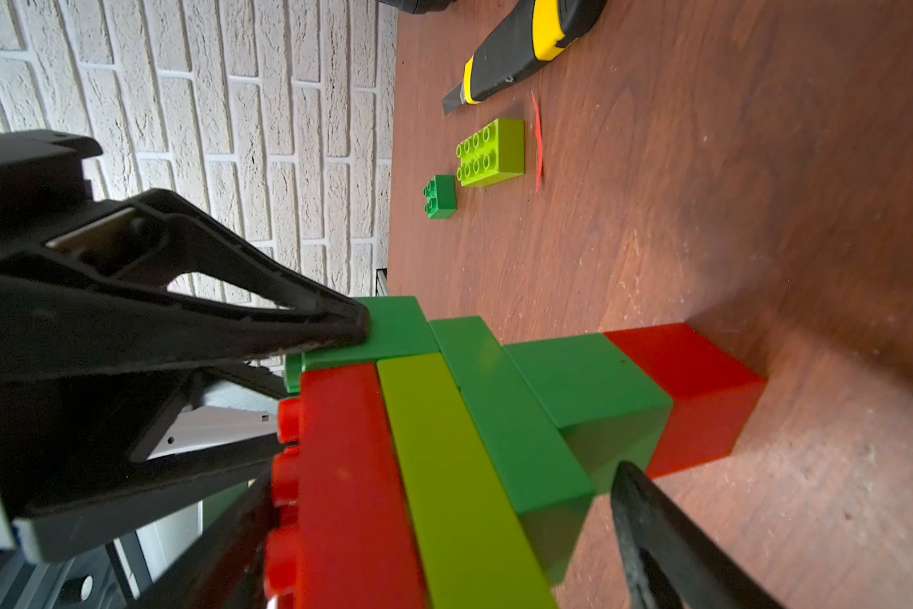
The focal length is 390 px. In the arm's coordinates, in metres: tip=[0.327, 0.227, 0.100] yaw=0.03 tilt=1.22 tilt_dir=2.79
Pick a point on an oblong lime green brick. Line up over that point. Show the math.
Oblong lime green brick: pixel (484, 578)
Where the gripper would land: (715, 418)
Offset right in the picture ≈ 0.033 m (measured parallel to the ground, though from here the point appears left of the landing spot)
Offset up in the picture ≈ 0.009 m (measured parallel to the ground, though from here the point appears below the landing spot)
Picture right, in the arm's axes = (cos(yaw), sin(yaw)) = (cos(0.03), sin(0.03)) = (1.000, 0.030)
Picture up, in the arm's axes = (-sin(yaw), cos(yaw)) = (-0.030, 1.000)
Move = offset right · picture right + offset up · picture up = 0.033 · (1.000, 0.030) + 0.009 · (-0.030, 1.000) = (0.033, 0.010) m
Target = tip + move = (0.327, 0.227) + (0.033, 0.010) = (0.360, 0.237) m
Length of the move = √(0.033² + 0.010²) = 0.034 m
Lined up to begin with (within 0.02 m)? 0.034 ≥ 0.02, so no
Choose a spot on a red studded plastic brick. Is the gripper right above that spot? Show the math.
Red studded plastic brick: pixel (713, 386)
Where the gripper would land: (715, 418)
Offset right in the picture ≈ 0.012 m
Offset up in the picture ≈ 0.018 m
Picture right, in the arm's axes = (cos(yaw), sin(yaw)) = (cos(0.03), sin(0.03)) = (1.000, 0.030)
Picture up, in the arm's axes = (-sin(yaw), cos(yaw)) = (-0.030, 1.000)
Move = offset right · picture right + offset up · picture up = 0.012 · (1.000, 0.030) + 0.018 · (-0.030, 1.000) = (0.011, 0.018) m
Target = tip + move = (0.327, 0.227) + (0.011, 0.018) = (0.338, 0.245) m
Length of the move = √(0.011² + 0.018²) = 0.021 m
Lined up (within 0.02 m)? 0.021 ≥ 0.02, so no
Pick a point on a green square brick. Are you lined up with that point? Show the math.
Green square brick: pixel (606, 406)
Where the gripper would land: (715, 418)
Offset right in the picture ≈ 0.010 m (measured parallel to the ground, though from here the point appears left of the landing spot)
Offset up in the picture ≈ 0.018 m
Picture right, in the arm's axes = (cos(yaw), sin(yaw)) = (cos(0.03), sin(0.03)) = (1.000, 0.030)
Picture up, in the arm's axes = (-sin(yaw), cos(yaw)) = (-0.030, 1.000)
Move = offset right · picture right + offset up · picture up = 0.010 · (1.000, 0.030) + 0.018 · (-0.030, 1.000) = (0.009, 0.018) m
Target = tip + move = (0.327, 0.227) + (0.009, 0.018) = (0.336, 0.245) m
Length of the move = √(0.009² + 0.018²) = 0.02012 m
Lined up (within 0.02 m)? 0.02012 ≥ 0.02, so no
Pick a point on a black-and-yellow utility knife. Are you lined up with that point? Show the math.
Black-and-yellow utility knife: pixel (557, 12)
Where the gripper would land: (715, 418)
Offset right in the picture ≈ -0.074 m
Offset up in the picture ≈ 0.149 m
Picture right, in the arm's axes = (cos(yaw), sin(yaw)) = (cos(0.03), sin(0.03)) = (1.000, 0.030)
Picture up, in the arm's axes = (-sin(yaw), cos(yaw)) = (-0.030, 1.000)
Move = offset right · picture right + offset up · picture up = -0.074 · (1.000, 0.030) + 0.149 · (-0.030, 1.000) = (-0.078, 0.147) m
Target = tip + move = (0.327, 0.227) + (-0.078, 0.147) = (0.249, 0.374) m
Length of the move = √((-0.078)² + 0.147²) = 0.166 m
Lined up (within 0.02 m)? 0.166 ≥ 0.02, so no
